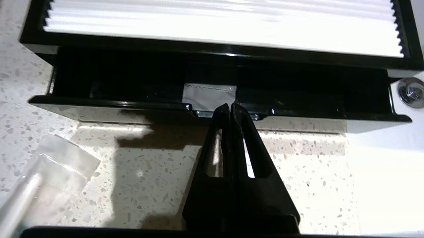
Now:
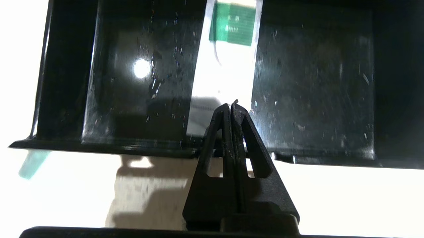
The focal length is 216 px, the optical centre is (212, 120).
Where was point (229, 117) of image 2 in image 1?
on the gripper
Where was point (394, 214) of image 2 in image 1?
out of view
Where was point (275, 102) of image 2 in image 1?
hidden
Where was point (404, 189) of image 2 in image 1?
out of view
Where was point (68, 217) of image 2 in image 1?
out of view
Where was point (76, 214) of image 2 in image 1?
out of view
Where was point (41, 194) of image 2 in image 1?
out of view
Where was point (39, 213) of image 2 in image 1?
out of view
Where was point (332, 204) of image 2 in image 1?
out of view
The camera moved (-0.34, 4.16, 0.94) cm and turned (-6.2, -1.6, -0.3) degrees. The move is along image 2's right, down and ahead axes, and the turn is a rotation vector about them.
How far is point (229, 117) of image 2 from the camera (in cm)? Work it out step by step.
In image 1: it moves with the camera, so can't triangulate
Depth ≈ 12.3 cm
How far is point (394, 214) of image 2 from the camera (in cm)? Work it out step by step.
In image 1: out of view, so can't triangulate
Depth ≈ 15.0 cm
